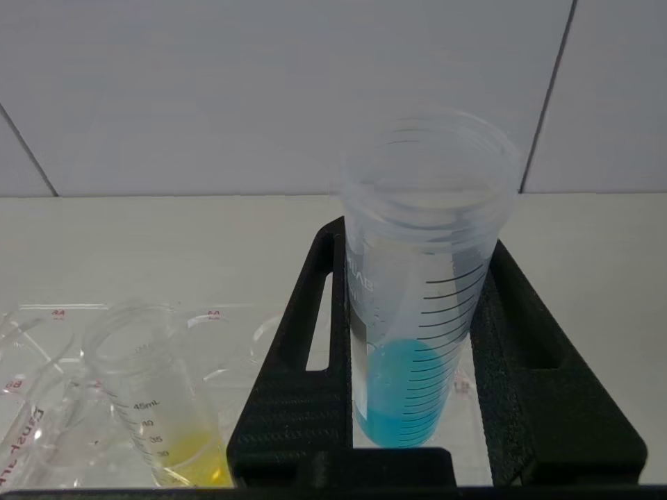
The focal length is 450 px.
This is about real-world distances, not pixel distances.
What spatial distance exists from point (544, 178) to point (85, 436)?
37.3cm

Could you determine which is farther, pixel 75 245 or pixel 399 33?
pixel 75 245

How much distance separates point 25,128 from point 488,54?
35.1cm

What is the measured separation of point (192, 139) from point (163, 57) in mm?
64

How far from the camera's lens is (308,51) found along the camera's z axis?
305mm

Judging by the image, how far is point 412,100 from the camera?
326 millimetres

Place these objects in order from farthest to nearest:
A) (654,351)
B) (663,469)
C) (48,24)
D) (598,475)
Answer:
(48,24) > (654,351) > (663,469) > (598,475)

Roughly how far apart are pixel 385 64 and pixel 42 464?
31.3 cm

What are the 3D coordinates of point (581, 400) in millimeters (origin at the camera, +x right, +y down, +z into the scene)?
(39, 24, 68)

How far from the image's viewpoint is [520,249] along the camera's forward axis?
1.106ft

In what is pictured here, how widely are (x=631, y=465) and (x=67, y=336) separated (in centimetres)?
33.0

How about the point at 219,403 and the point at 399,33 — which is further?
the point at 399,33

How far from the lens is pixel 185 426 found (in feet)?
0.587

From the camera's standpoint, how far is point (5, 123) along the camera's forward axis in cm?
36.1

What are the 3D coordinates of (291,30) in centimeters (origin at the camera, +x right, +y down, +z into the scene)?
(-2.7, -14.5, 29.7)

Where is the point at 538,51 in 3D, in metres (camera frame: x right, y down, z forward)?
(0.141, -0.137, 0.295)

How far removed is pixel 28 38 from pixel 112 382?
0.272 metres

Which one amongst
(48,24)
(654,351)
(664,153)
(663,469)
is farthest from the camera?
(664,153)

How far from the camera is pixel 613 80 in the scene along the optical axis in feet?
1.004

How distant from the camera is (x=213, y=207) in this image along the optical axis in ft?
1.283

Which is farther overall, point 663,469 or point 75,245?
point 75,245

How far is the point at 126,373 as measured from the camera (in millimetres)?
155

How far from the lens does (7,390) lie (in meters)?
0.282
